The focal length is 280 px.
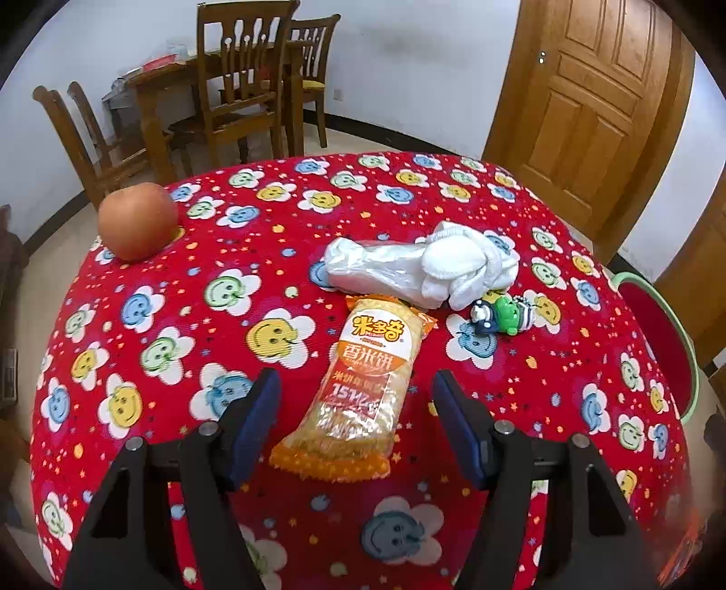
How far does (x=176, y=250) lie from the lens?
188 millimetres

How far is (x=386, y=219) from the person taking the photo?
0.733ft

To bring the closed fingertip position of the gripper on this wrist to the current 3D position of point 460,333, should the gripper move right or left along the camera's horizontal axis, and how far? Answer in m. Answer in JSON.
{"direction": "right", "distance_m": 0.061}

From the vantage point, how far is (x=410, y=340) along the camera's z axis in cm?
13.2

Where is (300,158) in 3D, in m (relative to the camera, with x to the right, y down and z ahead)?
(-0.070, -0.166, 0.291)

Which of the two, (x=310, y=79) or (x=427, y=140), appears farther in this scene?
(x=427, y=140)

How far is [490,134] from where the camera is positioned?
1.207 meters

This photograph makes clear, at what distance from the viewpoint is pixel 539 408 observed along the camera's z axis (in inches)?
5.10

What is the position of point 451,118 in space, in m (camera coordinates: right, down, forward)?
(0.529, -1.057, 1.306)

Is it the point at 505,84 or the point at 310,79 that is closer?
the point at 505,84

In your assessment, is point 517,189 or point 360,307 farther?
point 517,189

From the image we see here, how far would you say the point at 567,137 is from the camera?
106.3 cm

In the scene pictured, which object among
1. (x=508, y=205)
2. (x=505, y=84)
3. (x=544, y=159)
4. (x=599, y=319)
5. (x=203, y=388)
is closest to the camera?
(x=203, y=388)

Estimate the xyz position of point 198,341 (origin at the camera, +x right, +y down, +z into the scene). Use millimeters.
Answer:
(-95, 24, 144)

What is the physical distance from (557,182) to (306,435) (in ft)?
6.137

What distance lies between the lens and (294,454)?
105 mm

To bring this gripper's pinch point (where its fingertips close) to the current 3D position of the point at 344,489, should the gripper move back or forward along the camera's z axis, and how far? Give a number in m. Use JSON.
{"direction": "back", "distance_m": 0.026}

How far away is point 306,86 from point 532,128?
51.55 inches

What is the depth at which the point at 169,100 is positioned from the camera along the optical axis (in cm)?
120.3

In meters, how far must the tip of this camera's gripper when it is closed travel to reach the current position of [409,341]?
0.029

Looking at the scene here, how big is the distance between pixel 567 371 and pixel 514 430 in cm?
11.8

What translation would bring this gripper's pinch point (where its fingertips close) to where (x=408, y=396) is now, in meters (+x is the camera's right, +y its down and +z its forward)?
(0.025, 0.014, 0.004)

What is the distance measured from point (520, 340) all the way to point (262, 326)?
0.162m

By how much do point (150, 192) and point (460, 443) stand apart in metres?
0.257

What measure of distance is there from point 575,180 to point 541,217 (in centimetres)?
154.8

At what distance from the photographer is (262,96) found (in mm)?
837

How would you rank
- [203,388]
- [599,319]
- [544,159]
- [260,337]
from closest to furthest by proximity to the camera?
1. [203,388]
2. [260,337]
3. [599,319]
4. [544,159]
